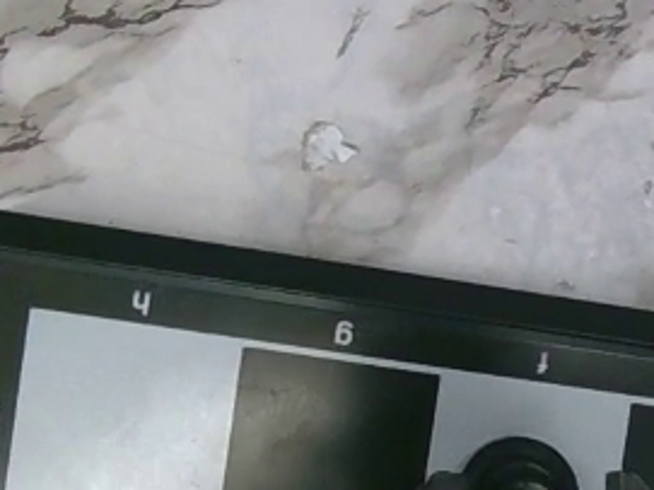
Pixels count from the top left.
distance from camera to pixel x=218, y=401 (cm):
17.3
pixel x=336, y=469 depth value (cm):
17.0
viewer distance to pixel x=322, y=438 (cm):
17.1
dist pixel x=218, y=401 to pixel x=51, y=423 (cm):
2.6
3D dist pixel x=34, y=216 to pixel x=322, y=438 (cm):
5.6
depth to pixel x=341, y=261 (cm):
17.4
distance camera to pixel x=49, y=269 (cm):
17.8
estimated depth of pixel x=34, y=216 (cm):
18.0
